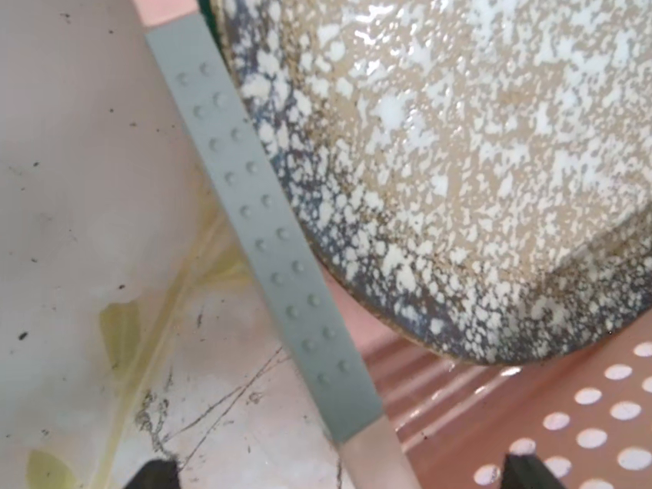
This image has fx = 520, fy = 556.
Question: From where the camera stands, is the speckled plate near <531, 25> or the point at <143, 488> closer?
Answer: The point at <143, 488>

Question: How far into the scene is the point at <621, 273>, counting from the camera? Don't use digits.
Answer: One hundred ninety-seven millimetres

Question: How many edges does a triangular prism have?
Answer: A triangular prism has nine edges.

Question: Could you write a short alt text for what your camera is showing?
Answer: A glazed, speckled dish rests in a pink rack with a raised-dot grip on its rim, above a worn, leaf-patterned surface.

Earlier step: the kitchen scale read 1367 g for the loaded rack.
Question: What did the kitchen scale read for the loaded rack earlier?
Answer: The scale read 1367 g for the loaded rack.

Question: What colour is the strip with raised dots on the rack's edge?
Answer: The strip with raised dots is grey-green.

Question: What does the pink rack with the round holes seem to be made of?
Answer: Probably plastic

